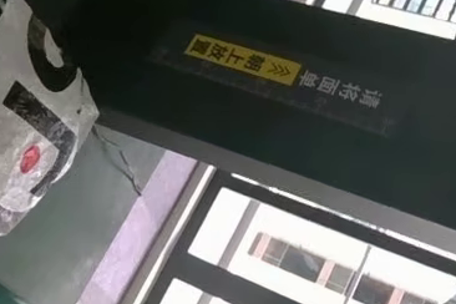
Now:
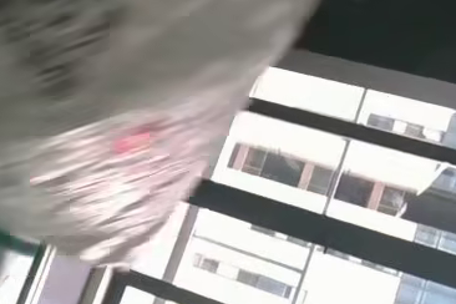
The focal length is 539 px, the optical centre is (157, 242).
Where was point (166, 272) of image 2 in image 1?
out of view
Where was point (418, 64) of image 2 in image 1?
[443, 212]
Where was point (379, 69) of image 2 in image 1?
[401, 212]
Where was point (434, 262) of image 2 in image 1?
out of view
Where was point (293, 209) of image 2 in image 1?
out of view
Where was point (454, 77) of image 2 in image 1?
out of view
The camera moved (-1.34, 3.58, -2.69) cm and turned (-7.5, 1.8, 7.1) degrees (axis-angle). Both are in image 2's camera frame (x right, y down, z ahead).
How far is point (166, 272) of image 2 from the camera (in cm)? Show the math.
In image 1: out of view, so can't triangulate
Estimated depth ≈ 212.3 cm
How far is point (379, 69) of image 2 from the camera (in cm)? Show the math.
In image 1: (401, 212)
Lens distortion: small
Corrected for the turn = (401, 212) rotated by (7.5, -1.8, -7.1) degrees = (375, 112)
Disparity in y = 112 - 69 = 43 px
Pixels from centre = 112 - 242 = -130 px
Depth = (focal length · move down - pixels from centre · move ahead) / disparity = (539 · 3.58 - (-130) · (-2.69)) / 43 = (1929.62 - 349.7) / 43 = 1579.92 / 43 = 36.7 cm
